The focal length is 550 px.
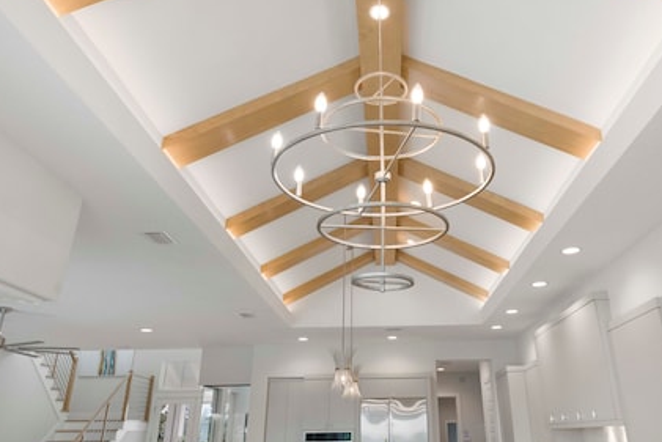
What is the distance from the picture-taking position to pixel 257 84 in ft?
11.2

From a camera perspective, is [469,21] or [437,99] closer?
[469,21]

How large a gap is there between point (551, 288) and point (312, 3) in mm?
3882

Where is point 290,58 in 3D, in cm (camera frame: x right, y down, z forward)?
(-25, -100, 334)

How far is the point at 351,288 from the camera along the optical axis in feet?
24.0

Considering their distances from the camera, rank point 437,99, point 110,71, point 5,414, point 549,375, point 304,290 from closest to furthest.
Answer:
point 110,71, point 437,99, point 549,375, point 304,290, point 5,414

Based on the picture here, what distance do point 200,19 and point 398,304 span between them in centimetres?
513

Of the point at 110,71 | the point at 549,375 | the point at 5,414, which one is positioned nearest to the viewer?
the point at 110,71

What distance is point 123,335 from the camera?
26.4 ft

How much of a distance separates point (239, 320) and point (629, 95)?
16.9 feet

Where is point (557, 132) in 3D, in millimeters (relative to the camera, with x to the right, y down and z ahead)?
(1441, -559, 3335)

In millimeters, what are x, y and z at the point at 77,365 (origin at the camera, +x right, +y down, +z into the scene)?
(-5397, 3086, 12585)

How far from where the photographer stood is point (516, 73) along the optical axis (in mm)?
3117

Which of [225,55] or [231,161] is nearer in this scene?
[225,55]

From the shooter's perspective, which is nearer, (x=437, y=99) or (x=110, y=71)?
(x=110, y=71)

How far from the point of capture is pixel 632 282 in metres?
4.32

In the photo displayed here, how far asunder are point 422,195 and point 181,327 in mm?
3737

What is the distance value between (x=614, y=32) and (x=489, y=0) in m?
0.64

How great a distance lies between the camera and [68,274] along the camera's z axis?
504 cm

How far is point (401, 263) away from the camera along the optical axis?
724 cm

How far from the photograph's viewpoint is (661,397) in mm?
3690

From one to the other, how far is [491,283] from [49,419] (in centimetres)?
917

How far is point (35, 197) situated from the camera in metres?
3.08
